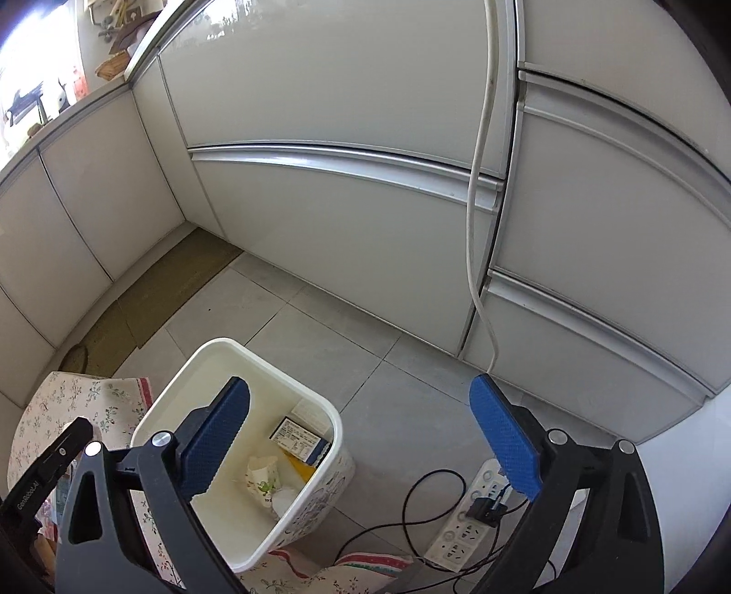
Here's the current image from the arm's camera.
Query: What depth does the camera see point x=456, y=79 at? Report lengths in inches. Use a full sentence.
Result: From where the picture was taken, point x=456, y=79 is about 6.9 in away.
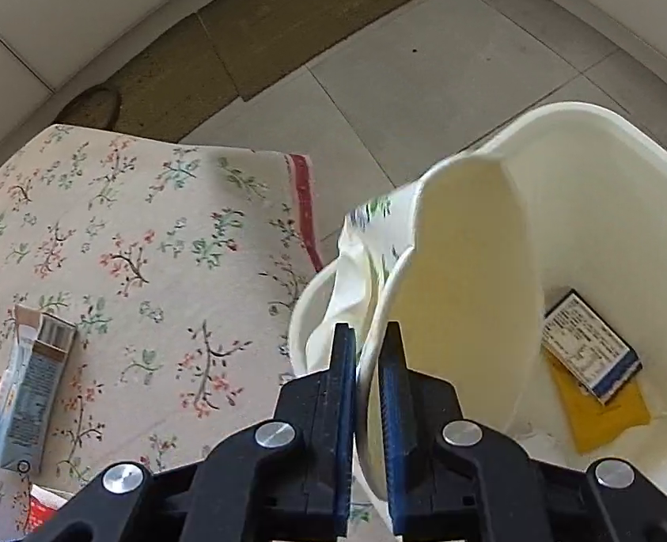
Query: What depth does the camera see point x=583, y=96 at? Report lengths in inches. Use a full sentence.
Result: From where the picture was taken, point x=583, y=96 is about 21.0 in away.
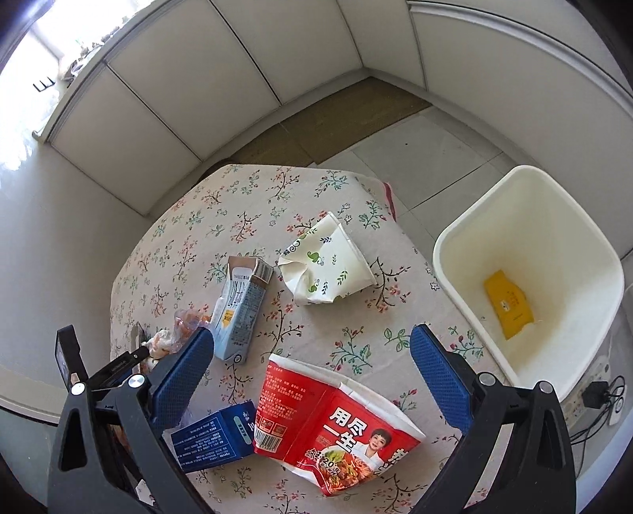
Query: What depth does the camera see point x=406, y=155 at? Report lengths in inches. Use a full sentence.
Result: From where the picture was taken, point x=406, y=155 is about 24.1 in away.
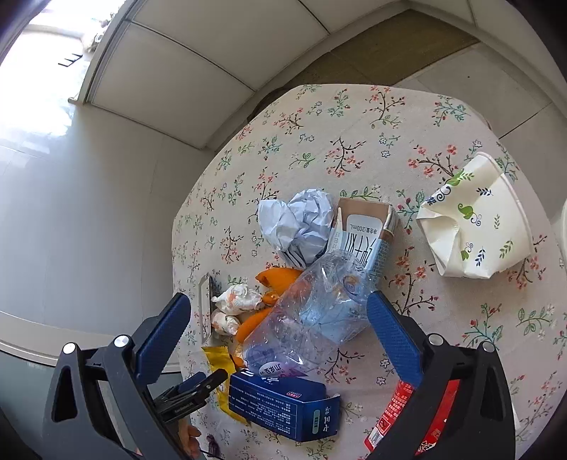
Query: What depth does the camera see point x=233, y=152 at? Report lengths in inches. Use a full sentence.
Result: From where the picture was taken, point x=233, y=152 is about 14.5 in away.
